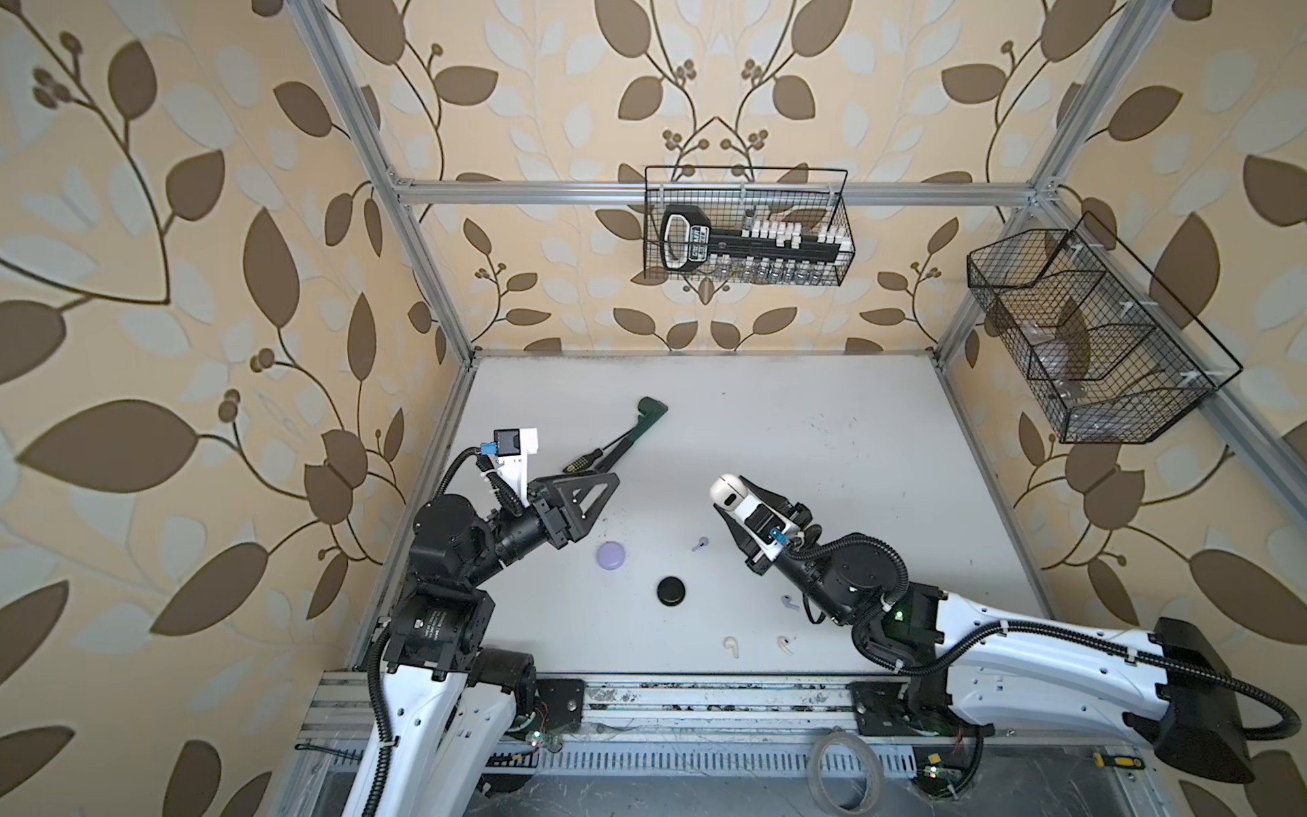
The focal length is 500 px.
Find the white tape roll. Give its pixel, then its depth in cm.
(815, 755), 67.8 cm
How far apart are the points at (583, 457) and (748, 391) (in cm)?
40.7
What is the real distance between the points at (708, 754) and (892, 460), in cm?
64.3
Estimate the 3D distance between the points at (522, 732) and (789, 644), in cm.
42.3
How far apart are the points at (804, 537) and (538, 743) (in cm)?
50.8
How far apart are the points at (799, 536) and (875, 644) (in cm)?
13.9
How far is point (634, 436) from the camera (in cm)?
106.9
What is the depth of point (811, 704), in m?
0.76
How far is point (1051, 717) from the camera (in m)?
0.54
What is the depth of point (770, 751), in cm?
71.8
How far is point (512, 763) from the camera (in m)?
0.73
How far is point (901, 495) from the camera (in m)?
0.98
